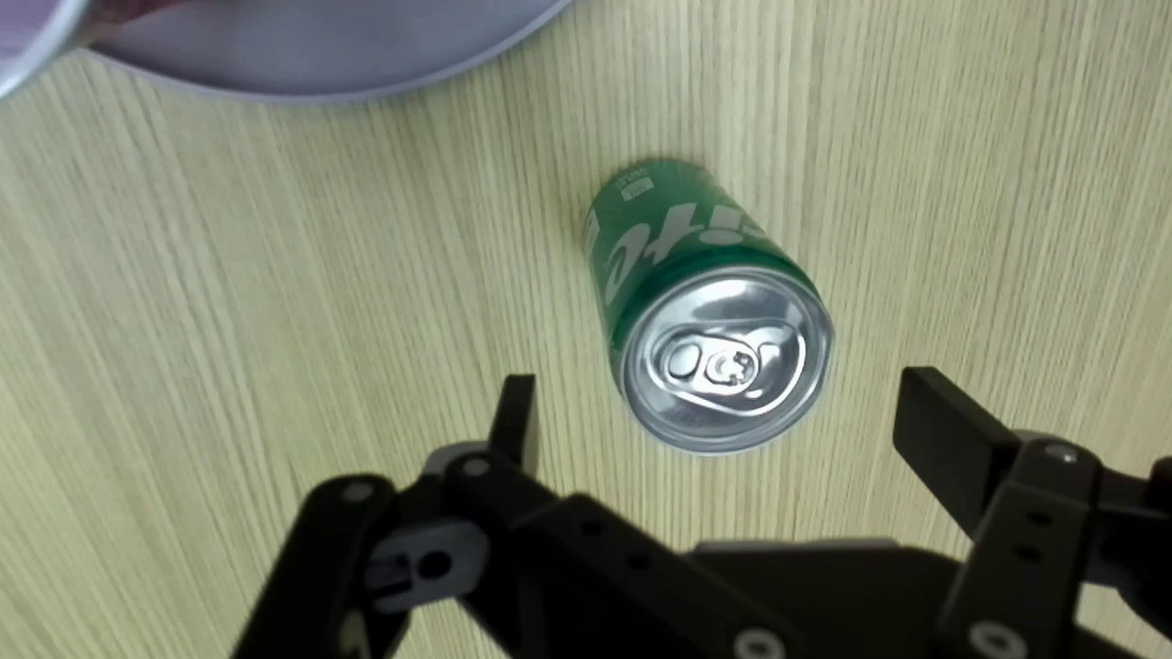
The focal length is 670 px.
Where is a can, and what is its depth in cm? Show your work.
Pixel: (705, 302)
Edges: (615, 384), (767, 238)
Span in pixels = sqrt((767 - 615)^2 + (384 - 238)^2) = 211 px
Actual span ≈ 5.3 cm
Depth = focal length * actual span / span in pixels = 670 * 5.3 / 211 = 16.8 cm
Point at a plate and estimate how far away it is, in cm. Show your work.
Pixel: (339, 46)
Edges: (92, 51), (503, 51)
Span in pixels = 503 - 92 = 411 px
Actual span ≈ 12.2 cm
Depth = focal length * actual span / span in pixels = 670 * 12.2 / 411 = 19.9 cm
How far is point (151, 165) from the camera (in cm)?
22.8
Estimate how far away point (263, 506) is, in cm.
29.5
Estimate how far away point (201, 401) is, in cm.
26.9
